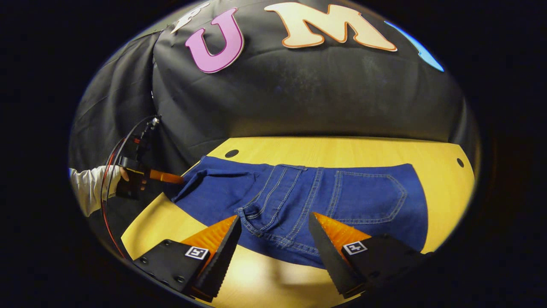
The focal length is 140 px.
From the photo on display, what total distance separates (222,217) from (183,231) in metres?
0.12

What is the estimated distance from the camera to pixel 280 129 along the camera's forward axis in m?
0.50

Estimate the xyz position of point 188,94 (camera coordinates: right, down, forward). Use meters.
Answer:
(-0.418, -0.349, 0.503)

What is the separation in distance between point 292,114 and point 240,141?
0.27 metres

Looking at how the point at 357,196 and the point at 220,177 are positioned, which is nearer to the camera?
the point at 357,196

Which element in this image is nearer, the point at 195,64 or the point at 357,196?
the point at 357,196

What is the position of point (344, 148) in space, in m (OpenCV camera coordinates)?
(0.205, -0.030, 0.360)

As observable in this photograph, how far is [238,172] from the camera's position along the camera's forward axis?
0.36 metres

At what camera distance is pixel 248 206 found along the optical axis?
0.708 feet

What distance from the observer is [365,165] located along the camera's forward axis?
10.98 inches

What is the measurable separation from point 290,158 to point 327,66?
32.5 centimetres

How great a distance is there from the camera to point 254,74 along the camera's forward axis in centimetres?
36.7

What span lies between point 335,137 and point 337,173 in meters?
0.22

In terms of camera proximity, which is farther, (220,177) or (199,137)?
(199,137)

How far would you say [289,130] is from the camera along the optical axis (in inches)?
19.05

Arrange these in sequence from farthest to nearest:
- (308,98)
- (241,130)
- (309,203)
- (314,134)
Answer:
(241,130), (314,134), (308,98), (309,203)

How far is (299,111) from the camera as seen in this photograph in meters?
0.41

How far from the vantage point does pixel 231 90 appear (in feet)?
1.44

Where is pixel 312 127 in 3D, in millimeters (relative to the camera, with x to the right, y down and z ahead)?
(129, -115, 437)

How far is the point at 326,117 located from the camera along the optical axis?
390 mm

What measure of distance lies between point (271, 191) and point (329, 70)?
379 millimetres

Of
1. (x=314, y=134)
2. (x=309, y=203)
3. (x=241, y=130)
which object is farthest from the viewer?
(x=241, y=130)

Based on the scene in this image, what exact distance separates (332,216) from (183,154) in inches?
36.92
